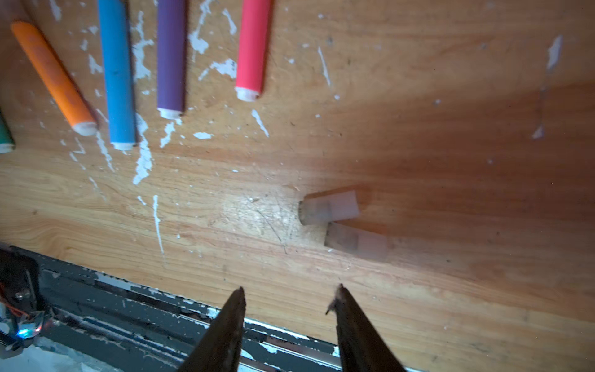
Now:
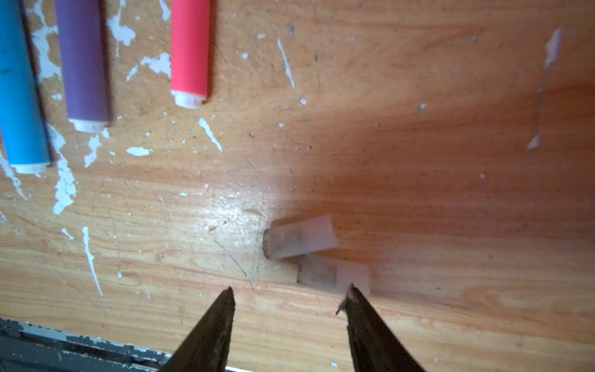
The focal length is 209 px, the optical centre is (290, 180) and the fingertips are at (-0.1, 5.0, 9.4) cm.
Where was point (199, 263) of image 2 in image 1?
[243, 229]
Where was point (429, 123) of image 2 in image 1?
[443, 116]
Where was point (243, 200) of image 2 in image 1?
[283, 177]
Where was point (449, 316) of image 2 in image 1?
[458, 287]
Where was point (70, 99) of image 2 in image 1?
[160, 93]
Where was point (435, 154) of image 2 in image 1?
[448, 142]
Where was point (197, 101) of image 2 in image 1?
[253, 96]
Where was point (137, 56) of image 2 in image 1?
[208, 61]
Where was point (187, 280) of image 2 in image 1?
[232, 242]
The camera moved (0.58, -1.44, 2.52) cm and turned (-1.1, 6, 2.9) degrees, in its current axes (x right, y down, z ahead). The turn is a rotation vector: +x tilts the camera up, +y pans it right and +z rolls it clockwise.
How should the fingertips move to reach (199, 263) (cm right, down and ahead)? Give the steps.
Match in image 1: (243, 229)
Lens distortion: small
Corrected for the turn = (243, 229) rotated by (1.1, -6, -2.9) degrees = (222, 229)
Disparity in y = 229 - 263 = -34 px
Pixels from centre = 229 - 180 = 49 px
Depth = (focal length × move down - pixels from centre × move ahead) / disparity = (209 × (-1.44) - 49 × 2.52) / (-34) = (-300.96 - 123.48) / (-34) = -424.44 / (-34) = 12.5 cm
Right of the camera ≈ -5.5 cm
Down from the camera ≈ 4.7 cm
Offset = (right, down, depth) - fingertips = (-5.5, 4.7, 12.5) - (-0.1, 5.0, 9.4) = (-5.4, -0.3, 3.1) cm
Would closing now pinch that exact spot? no
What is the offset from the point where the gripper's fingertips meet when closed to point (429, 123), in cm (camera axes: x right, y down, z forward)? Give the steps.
Match in image 1: (443, 116)
Lens distortion: small
Corrected for the turn = (443, 116) rotated by (1.1, -6, -2.9) degrees = (409, 109)
Disparity in x = 409 - 429 = -20 px
Pixels from centre = 409 - 290 = 119 px
Depth = (focal length × move right - pixels from centre × move ahead) / disparity = (209 × 0.58 - 119 × 2.52) / (-20) = (121.22 - 299.88) / (-20) = -178.66 / (-20) = 8.9 cm
Right of the camera = (x - centre x) × depth / focal length = (429 - 290) × 8.9 / 209 = 5.9 cm
Down from the camera = (y - centre y) × depth / focal length = (123 - 180) × 8.9 / 209 = -2.4 cm
Offset = (right, down, depth) - fingertips = (5.9, -2.4, 8.9) - (-0.1, 5.0, 9.4) = (6.0, -7.4, -0.5) cm
Would closing now pinch that exact spot? no
